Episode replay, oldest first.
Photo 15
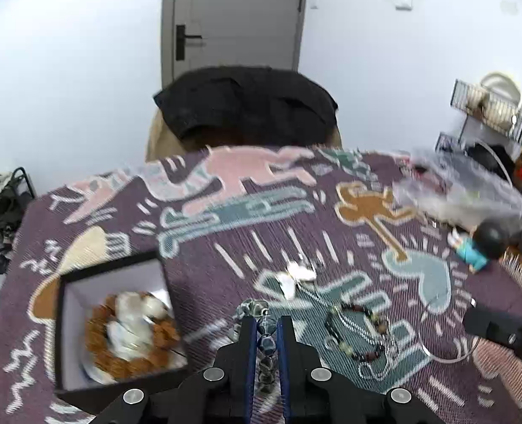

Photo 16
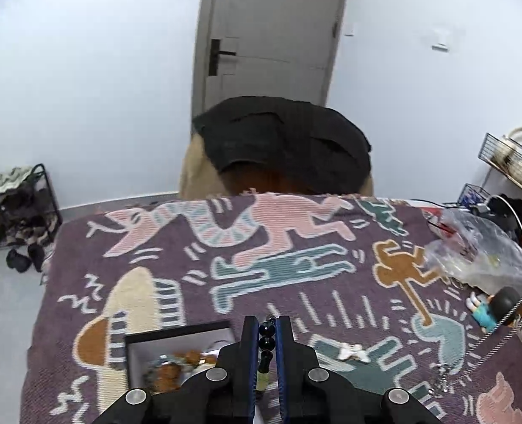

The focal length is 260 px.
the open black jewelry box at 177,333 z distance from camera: 21.3 centimeters
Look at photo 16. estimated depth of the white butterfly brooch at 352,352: 26.1 centimeters
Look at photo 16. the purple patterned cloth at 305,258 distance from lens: 39.6 centimeters
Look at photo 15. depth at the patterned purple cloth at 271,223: 34.9 centimeters
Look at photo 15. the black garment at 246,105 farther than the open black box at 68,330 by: 47.8 centimeters
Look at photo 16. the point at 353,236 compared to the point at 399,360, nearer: the point at 399,360
